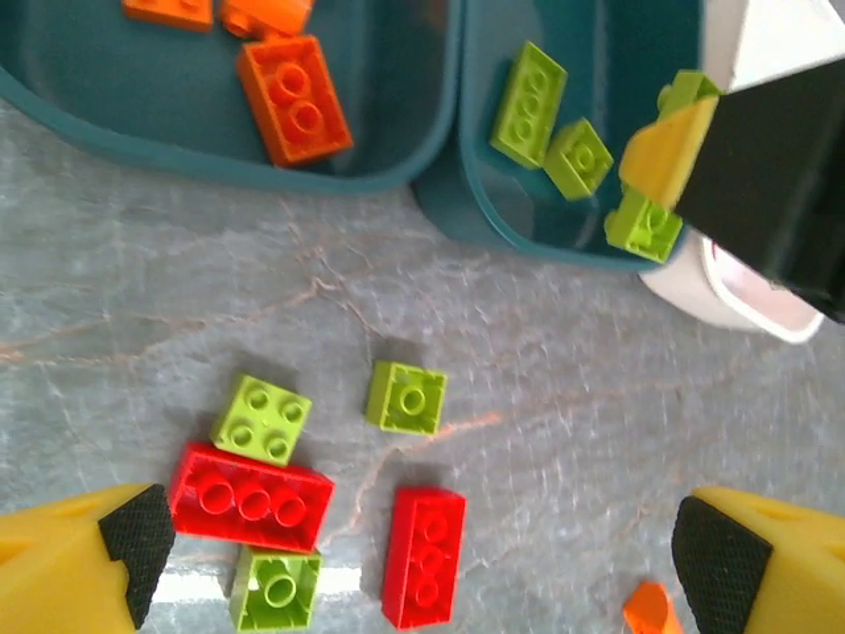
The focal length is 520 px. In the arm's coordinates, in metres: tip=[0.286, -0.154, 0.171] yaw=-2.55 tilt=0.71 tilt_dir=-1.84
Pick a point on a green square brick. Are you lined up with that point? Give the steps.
Green square brick: at (263, 419)
Spot straight below the gripper: (239, 402)
Gap right in the image ≈ 0.009 m
Gap up in the image ≈ -0.008 m
Image right, in the arm's axes = (cos(yaw), sin(yaw)) = (cos(-2.55), sin(-2.55)) = (-0.830, -0.558)
Image up, in the arm's axes = (-sin(yaw), cos(yaw)) = (0.558, -0.830)
Move = gap right × image right + gap up × image up = 0.009 × (-0.830, -0.558) + (-0.008) × (0.558, -0.830) = (-0.012, 0.002) m
Goal = tip + move = (0.286, -0.154) + (-0.012, 0.002) = (0.274, -0.152) m
Distance to move = √((-0.012)² + 0.002²) = 0.012 m
Lined up (within 0.02 m)? 0.012 < 0.02, so yes
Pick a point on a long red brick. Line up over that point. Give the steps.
Long red brick: at (251, 495)
Spot straight below the gripper: (239, 402)
Gap right in the image ≈ 0.004 m
Gap up in the image ≈ -0.040 m
Image right, in the arm's axes = (cos(yaw), sin(yaw)) = (cos(-2.55), sin(-2.55)) = (-0.830, -0.558)
Image up, in the arm's axes = (-sin(yaw), cos(yaw)) = (0.558, -0.830)
Move = gap right × image right + gap up × image up = 0.004 × (-0.830, -0.558) + (-0.040) × (0.558, -0.830) = (-0.026, 0.031) m
Goal = tip + move = (0.286, -0.154) + (-0.026, 0.031) = (0.260, -0.123) m
Distance to move = √((-0.026)² + 0.031²) = 0.040 m
Lined up before moving (within 0.02 m)? 0.040 ≥ 0.02, so no
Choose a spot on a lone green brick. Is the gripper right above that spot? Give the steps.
Lone green brick: at (405, 398)
Spot straight below the gripper: (239, 402)
Gap right in the image ≈ 0.081 m
Gap up in the image ≈ -0.006 m
Image right, in the arm's axes = (cos(yaw), sin(yaw)) = (cos(-2.55), sin(-2.55)) = (-0.830, -0.558)
Image up, in the arm's axes = (-sin(yaw), cos(yaw)) = (0.558, -0.830)
Move = gap right × image right + gap up × image up = 0.081 × (-0.830, -0.558) + (-0.006) × (0.558, -0.830) = (-0.071, -0.040) m
Goal = tip + move = (0.286, -0.154) + (-0.071, -0.040) = (0.215, -0.194) m
Distance to move = √((-0.071)² + (-0.040)²) = 0.081 m
Lined up (within 0.02 m)? 0.081 ≥ 0.02, so no
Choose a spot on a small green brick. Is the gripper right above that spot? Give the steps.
Small green brick: at (277, 588)
Spot straight below the gripper: (239, 402)
Gap right in the image ≈ 0.014 m
Gap up in the image ≈ -0.083 m
Image right, in the arm's axes = (cos(yaw), sin(yaw)) = (cos(-2.55), sin(-2.55)) = (-0.830, -0.558)
Image up, in the arm's axes = (-sin(yaw), cos(yaw)) = (0.558, -0.830)
Move = gap right × image right + gap up × image up = 0.014 × (-0.830, -0.558) + (-0.083) × (0.558, -0.830) = (-0.058, 0.061) m
Goal = tip + move = (0.286, -0.154) + (-0.058, 0.061) = (0.228, -0.093) m
Distance to move = √((-0.058)² + 0.061²) = 0.084 m
Lined up (within 0.02 m)? 0.084 ≥ 0.02, so no
